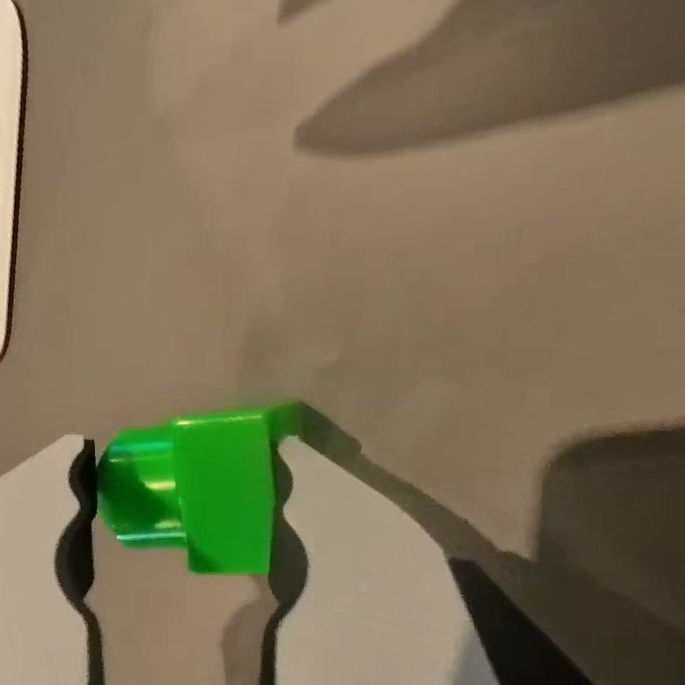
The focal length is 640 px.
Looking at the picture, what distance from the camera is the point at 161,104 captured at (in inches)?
8.86

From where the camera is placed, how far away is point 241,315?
19.8 cm

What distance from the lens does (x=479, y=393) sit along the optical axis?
0.496 feet

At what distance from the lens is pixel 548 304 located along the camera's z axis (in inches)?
5.70

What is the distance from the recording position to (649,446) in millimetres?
132

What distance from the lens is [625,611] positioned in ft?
0.43

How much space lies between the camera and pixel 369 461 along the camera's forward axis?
16.7cm

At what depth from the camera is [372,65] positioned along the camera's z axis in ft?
0.57

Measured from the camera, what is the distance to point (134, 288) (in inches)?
9.18
